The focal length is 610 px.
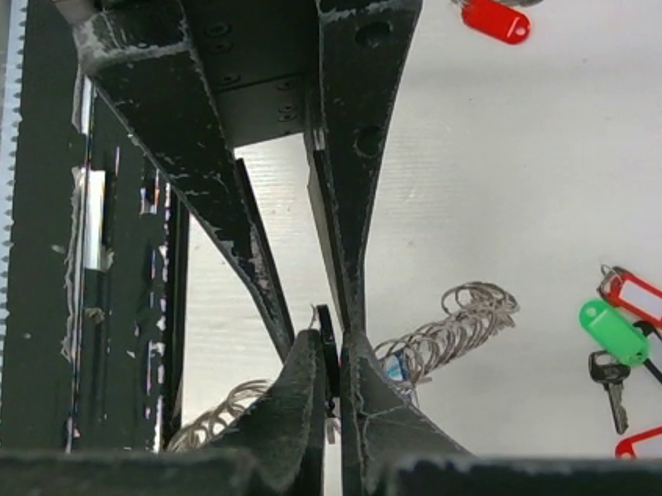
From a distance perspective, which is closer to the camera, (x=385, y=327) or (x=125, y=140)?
(x=385, y=327)

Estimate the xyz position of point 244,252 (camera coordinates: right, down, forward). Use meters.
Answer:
(-0.023, 0.001, 0.165)

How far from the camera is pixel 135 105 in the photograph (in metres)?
0.125

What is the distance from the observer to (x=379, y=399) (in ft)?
0.319

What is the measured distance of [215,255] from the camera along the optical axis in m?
0.417

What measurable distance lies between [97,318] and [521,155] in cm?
30.6

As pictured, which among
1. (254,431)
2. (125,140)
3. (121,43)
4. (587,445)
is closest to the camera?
(254,431)

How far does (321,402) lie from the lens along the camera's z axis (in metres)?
0.098

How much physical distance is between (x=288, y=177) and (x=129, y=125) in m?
0.292

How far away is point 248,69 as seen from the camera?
15.5 cm

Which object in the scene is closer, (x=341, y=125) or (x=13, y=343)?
(x=341, y=125)

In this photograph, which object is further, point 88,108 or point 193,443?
point 88,108

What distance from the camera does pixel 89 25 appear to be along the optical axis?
0.377 feet

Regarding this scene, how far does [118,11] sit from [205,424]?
0.325 metres

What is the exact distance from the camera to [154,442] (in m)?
0.399

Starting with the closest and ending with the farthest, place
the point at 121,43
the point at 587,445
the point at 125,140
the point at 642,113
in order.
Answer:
1. the point at 121,43
2. the point at 587,445
3. the point at 642,113
4. the point at 125,140

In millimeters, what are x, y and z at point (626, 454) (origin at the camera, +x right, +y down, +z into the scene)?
(183, 128, 368)

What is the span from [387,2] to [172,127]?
52 millimetres

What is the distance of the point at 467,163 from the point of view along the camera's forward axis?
1.342ft

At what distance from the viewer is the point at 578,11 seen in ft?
1.371

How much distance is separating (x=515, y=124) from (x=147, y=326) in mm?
282

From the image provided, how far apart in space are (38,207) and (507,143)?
32.7 cm

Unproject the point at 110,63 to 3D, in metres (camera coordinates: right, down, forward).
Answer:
(-0.041, -0.034, 0.115)
